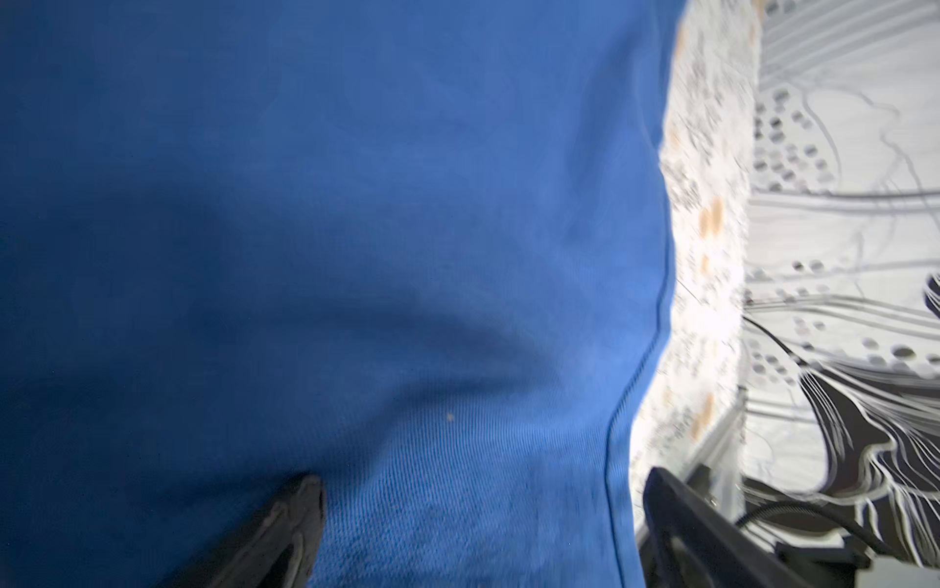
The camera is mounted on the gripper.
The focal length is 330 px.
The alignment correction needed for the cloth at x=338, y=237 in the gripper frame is 4 cm left and 6 cm up.
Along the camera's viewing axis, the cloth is 9 cm out.
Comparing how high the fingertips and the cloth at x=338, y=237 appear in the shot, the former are lower.
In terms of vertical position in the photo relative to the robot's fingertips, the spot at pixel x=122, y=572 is further down.
